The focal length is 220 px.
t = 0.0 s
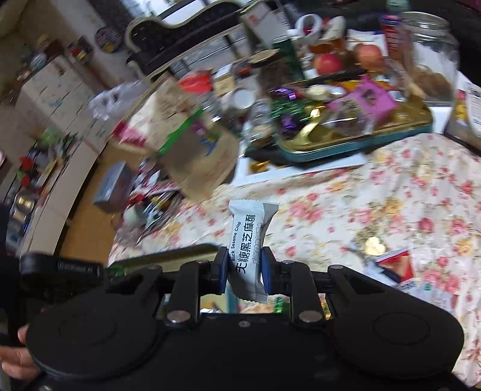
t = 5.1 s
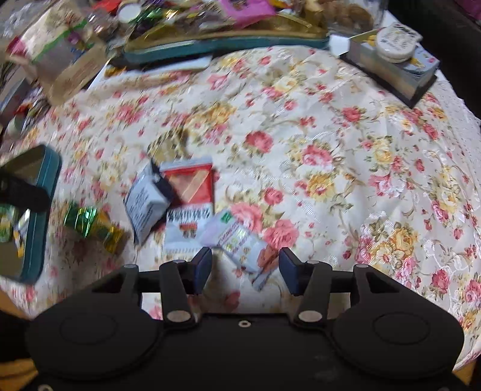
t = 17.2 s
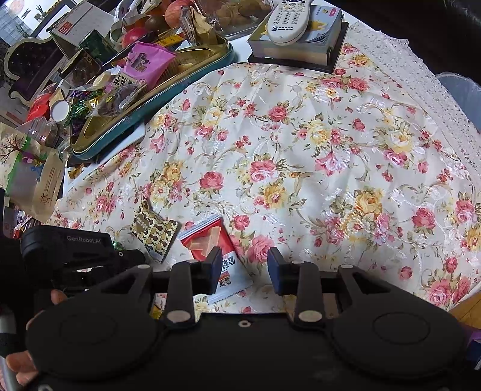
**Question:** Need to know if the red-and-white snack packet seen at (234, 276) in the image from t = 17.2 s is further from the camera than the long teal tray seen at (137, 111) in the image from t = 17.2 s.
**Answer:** No

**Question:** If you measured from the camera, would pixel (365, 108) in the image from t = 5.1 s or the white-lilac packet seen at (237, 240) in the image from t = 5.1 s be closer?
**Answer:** The white-lilac packet seen at (237, 240) in the image from t = 5.1 s

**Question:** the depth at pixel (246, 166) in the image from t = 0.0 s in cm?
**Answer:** 42.2 cm

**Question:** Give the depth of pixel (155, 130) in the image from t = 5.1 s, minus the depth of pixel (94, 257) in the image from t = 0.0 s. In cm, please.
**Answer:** -82.6 cm

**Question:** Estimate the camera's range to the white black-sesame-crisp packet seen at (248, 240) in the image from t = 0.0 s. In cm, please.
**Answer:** 13.1 cm

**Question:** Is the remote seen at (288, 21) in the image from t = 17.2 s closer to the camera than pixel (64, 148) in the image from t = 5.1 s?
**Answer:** Yes

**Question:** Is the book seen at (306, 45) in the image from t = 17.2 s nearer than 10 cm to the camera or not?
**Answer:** No

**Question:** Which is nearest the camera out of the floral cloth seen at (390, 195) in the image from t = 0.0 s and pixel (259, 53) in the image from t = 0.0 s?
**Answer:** The floral cloth seen at (390, 195) in the image from t = 0.0 s

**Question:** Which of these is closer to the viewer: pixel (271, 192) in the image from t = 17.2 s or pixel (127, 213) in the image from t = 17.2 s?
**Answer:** Pixel (271, 192) in the image from t = 17.2 s

